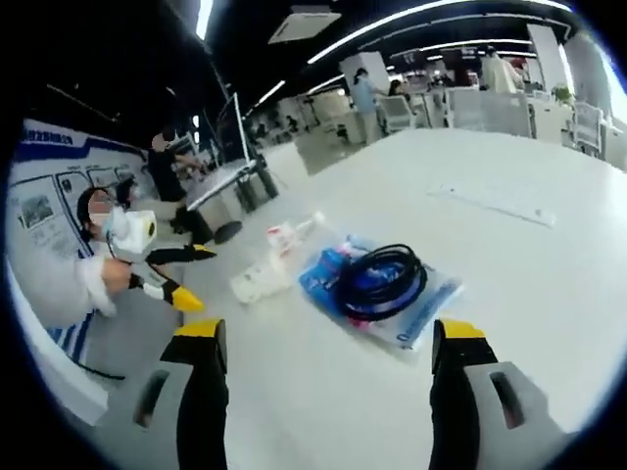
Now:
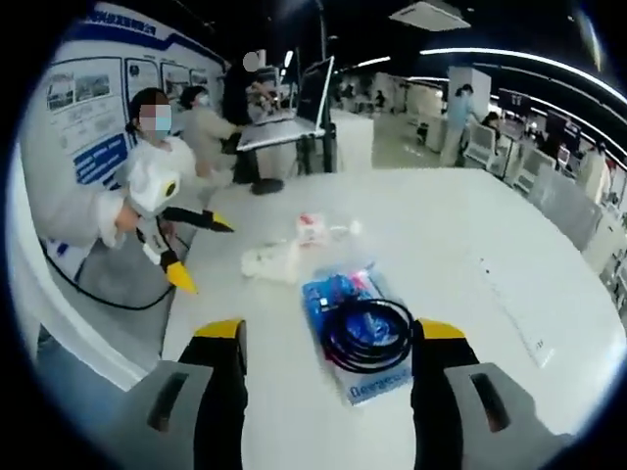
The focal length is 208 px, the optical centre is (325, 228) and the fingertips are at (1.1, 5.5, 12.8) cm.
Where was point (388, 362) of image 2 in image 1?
[412, 290]
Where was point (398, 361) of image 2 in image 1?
[422, 285]
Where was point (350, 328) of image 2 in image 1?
[360, 285]
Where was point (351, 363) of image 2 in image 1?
[379, 312]
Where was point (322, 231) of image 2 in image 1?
[292, 233]
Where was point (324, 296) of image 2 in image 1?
[322, 277]
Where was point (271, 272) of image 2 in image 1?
[265, 286]
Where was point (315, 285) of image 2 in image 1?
[309, 273]
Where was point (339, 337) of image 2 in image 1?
[356, 300]
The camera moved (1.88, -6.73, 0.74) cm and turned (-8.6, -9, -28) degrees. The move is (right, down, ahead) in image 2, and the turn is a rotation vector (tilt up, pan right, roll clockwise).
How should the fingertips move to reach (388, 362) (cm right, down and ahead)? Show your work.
Same point in image 1: (412, 290)
Lens distortion: too large to triangulate
Depth by eye ≈ 18.6 cm
Right of the camera ≈ 7.0 cm
Down from the camera ≈ 14.8 cm
From the fingertips = (right, down, depth) - fingertips = (7.0, 14.8, 18.6) - (1.1, 5.5, 12.8) = (5.9, 9.3, 5.8) cm
Between the fingers? no
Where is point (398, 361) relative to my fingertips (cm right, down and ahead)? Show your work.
Same point in image 1: (422, 285)
Lens distortion: too large to triangulate
Depth by eye ≈ 18.5 cm
Right of the camera ≈ 8.1 cm
Down from the camera ≈ 14.8 cm
From the fingertips = (right, down, depth) - fingertips = (8.1, 14.8, 18.5) - (1.1, 5.5, 12.8) = (7.0, 9.3, 5.7) cm
Between the fingers? no
